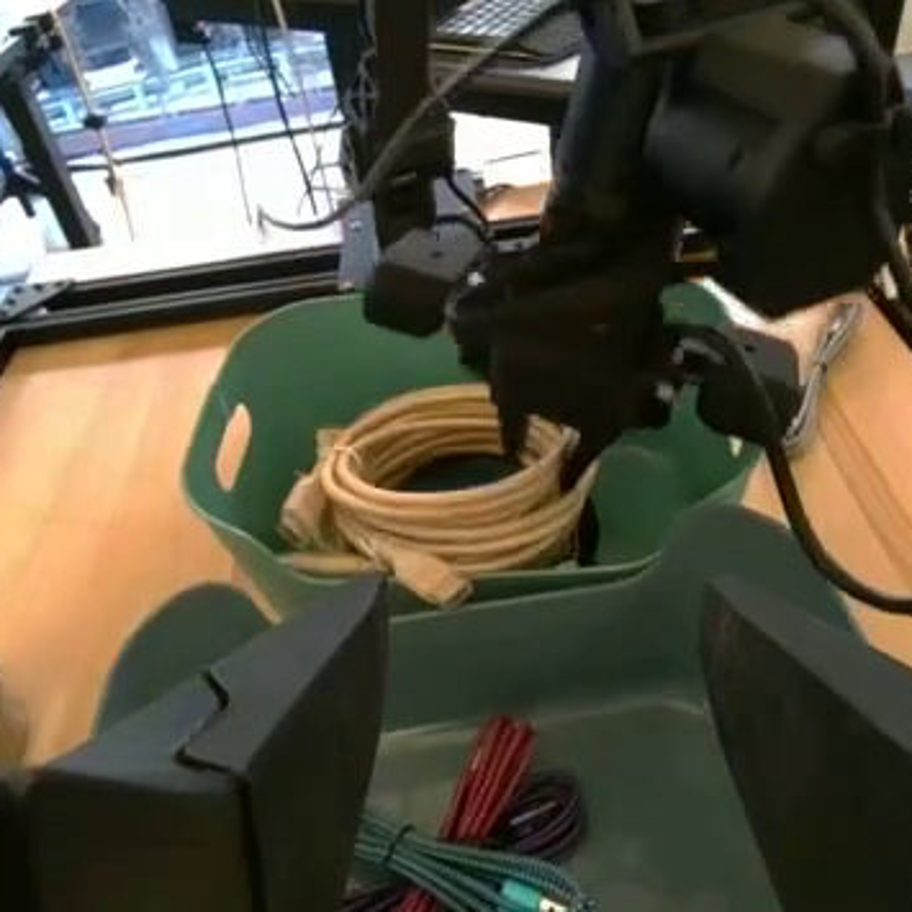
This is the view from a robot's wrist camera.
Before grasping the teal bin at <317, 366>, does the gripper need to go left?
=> yes
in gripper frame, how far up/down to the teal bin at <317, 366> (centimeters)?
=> You'd move 6.3 cm down.
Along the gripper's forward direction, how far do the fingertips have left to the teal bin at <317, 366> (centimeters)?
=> Around 40.8 cm to go.
